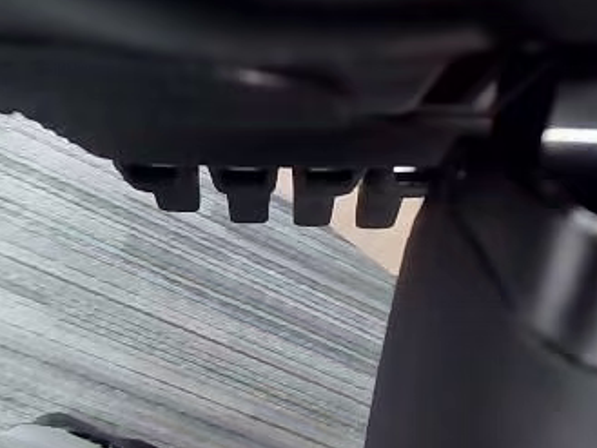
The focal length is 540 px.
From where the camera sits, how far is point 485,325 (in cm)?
5.1

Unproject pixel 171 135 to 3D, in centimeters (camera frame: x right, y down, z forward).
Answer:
(-1.5, -1.0, 6.5)

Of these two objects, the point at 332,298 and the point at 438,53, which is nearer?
the point at 438,53

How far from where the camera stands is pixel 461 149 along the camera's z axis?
6.1 centimetres

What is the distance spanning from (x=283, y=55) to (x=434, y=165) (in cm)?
2.8

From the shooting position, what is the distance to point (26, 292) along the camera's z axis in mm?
551

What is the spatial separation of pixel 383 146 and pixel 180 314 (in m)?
0.552

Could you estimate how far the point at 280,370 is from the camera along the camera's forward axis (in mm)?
601

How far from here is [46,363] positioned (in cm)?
53.9

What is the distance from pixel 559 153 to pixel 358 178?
59 mm

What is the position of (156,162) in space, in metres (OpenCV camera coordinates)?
(-0.019, -0.008, 0.074)

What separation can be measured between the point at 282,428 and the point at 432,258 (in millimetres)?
570

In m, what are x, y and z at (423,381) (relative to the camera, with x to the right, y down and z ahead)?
(0.014, 0.018, 0.059)

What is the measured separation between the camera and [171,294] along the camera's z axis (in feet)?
1.938

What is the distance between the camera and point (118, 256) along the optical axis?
0.586 metres

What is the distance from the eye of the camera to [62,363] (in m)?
0.543

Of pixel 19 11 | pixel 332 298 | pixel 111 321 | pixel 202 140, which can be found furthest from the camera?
pixel 332 298

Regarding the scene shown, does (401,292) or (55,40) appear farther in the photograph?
(401,292)

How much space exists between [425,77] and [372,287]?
2.027 feet

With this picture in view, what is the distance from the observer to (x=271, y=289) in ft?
2.044

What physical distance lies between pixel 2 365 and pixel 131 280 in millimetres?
152

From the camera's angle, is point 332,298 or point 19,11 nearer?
point 19,11

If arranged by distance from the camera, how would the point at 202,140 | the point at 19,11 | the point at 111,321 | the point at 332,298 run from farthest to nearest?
the point at 332,298, the point at 111,321, the point at 202,140, the point at 19,11
